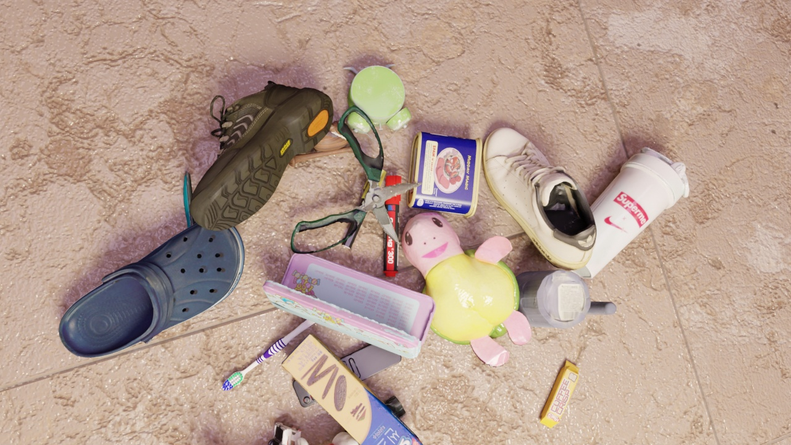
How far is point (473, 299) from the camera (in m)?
0.751
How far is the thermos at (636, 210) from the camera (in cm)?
85.2
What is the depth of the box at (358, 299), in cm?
73.0
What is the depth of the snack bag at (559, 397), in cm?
83.8
